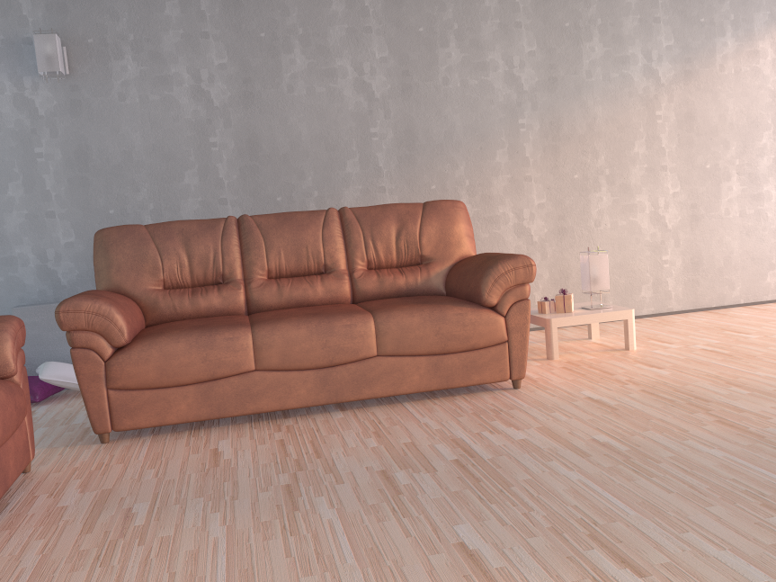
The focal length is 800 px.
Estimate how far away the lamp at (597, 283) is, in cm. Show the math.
Opposite edges: (593, 251), (596, 308)
Physical size ≈ 34.8 cm
Apparent size = √((596 − 593)² + (308 − 251)²) = 57 px
Distance from the camera = focal length × physical size ÷ apparent size = 800 × 34.8 ÷ 57 = 488.4 cm
